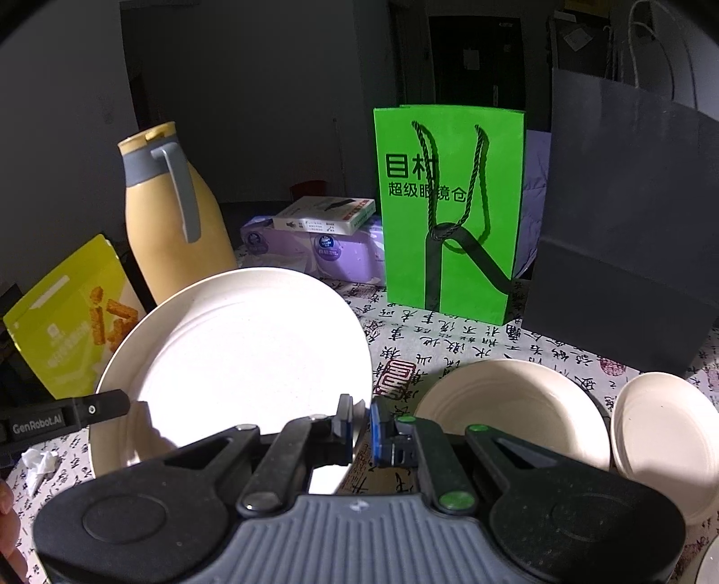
Can you estimate how far point (x=403, y=286) is from point (x=435, y=471)?
A: 151 mm
B: 90 mm
C: 250 mm
D: 417 mm
D
Can you estimate how far point (x=351, y=207) is from point (x=523, y=422)?
A: 380 mm
B: 666 mm
C: 1165 mm
A
Can you estimate how far point (x=495, y=69) is from point (x=138, y=333)?
A: 9935 mm
B: 21138 mm
C: 4669 mm
C
Compute the depth of point (x=523, y=422) in camera coordinates.
A: 309 mm
B: 522 mm
A
I need to know: is point (x=138, y=333) nearer the camera than point (x=403, y=286) is?
A: No
B: Yes
B
How far does the camera sit from point (x=495, y=69)?
A: 4818 mm
B: 7641 mm
C: 3038 mm
D: 1915 mm
C
Tell me the distance from the viewpoint to point (x=351, y=207).
A: 969 mm
B: 489 mm
B
